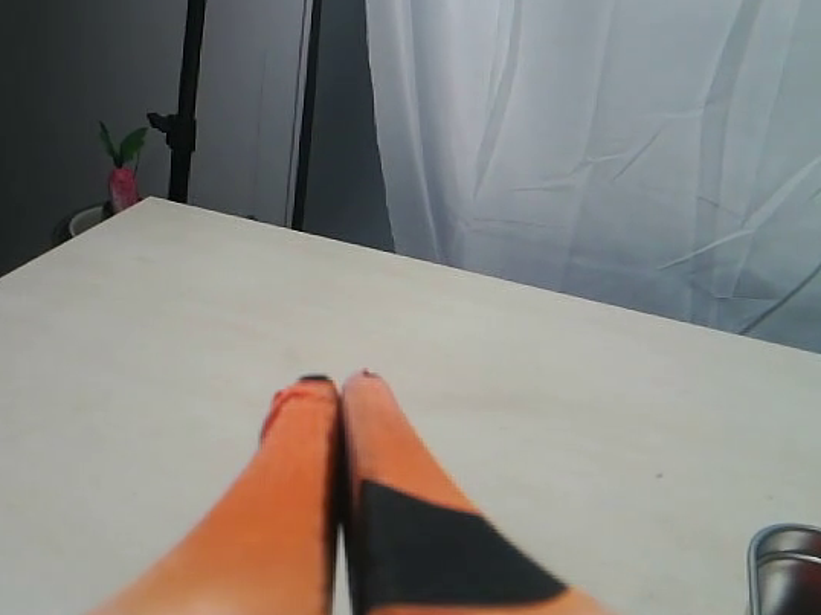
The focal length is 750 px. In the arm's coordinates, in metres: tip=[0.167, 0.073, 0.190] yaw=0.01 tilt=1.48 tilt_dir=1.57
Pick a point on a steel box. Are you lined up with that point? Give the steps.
Steel box: pixel (783, 573)
Going straight down, the gripper lands: below the picture
Error right in the picture ≈ 0.226 m
Error up in the picture ≈ 0.141 m
Picture right, in the arm's axes = (cos(yaw), sin(yaw)) = (cos(0.01), sin(0.01)) = (1.000, 0.010)
Picture up, in the arm's axes = (-sin(yaw), cos(yaw)) = (-0.010, 1.000)
Move = error right × picture right + error up × picture up = 0.226 × (1.000, 0.010) + 0.141 × (-0.010, 1.000) = (0.225, 0.143) m
Target = tip + move = (0.167, 0.073) + (0.225, 0.143) = (0.392, 0.216) m
Distance to move = √(0.225² + 0.143²) = 0.267 m
Lined up (within 0.02 m)? 0.267 ≥ 0.02, so no
